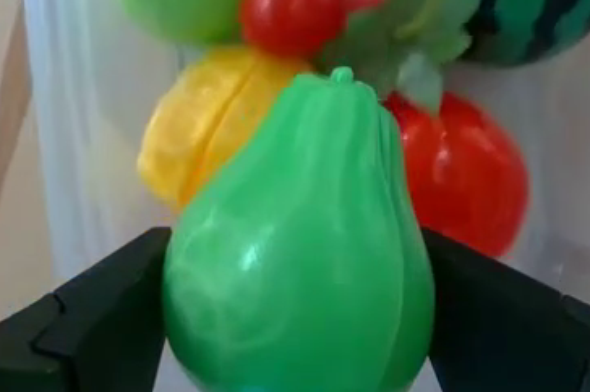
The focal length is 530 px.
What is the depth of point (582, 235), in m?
0.18
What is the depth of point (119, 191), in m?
0.18
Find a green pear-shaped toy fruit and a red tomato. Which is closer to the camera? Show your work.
Green pear-shaped toy fruit: at (300, 290), depth ≈ 7.4 cm
Red tomato: at (292, 13), depth ≈ 12.6 cm
Comparison: 7.4 < 12.6
Answer: green pear-shaped toy fruit
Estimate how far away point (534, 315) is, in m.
0.07
